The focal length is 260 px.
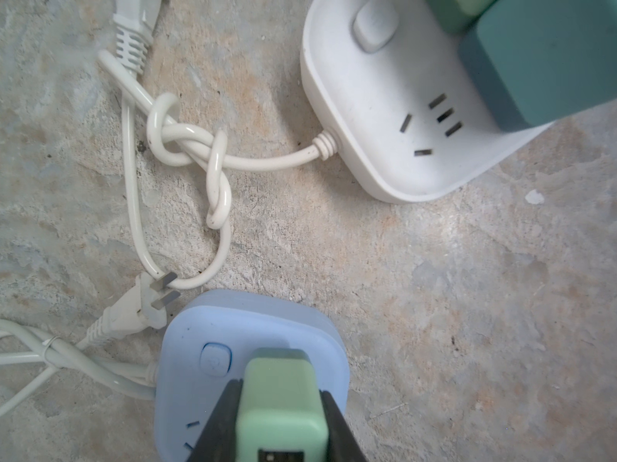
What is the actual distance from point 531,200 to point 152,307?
0.211m

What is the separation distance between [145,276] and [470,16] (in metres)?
0.179

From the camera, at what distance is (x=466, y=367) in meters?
0.162

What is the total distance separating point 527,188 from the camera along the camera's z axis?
0.505 ft

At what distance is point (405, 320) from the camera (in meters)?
0.157

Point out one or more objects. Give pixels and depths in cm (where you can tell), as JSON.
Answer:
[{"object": "pale blue socket cube", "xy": [186, 384]}, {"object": "white square socket block", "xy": [375, 119], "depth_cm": 11.7}, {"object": "light green plug", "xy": [283, 403], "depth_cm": 6.9}]

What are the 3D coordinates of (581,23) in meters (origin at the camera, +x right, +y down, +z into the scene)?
(0.070, -0.051, 0.083)

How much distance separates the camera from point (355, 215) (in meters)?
0.150

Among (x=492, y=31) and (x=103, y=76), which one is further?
(x=103, y=76)

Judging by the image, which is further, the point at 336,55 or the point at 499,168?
the point at 499,168

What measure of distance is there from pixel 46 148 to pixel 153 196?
70 mm

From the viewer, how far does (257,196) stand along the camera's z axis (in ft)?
0.478

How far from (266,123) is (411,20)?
7.3 centimetres

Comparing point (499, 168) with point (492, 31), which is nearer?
point (492, 31)

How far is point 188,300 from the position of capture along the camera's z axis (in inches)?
5.78

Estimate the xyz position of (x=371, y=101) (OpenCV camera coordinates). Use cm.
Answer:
(2.5, -5.1, 11.7)

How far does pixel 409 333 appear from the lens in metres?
0.158

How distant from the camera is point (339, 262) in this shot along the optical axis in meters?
0.151
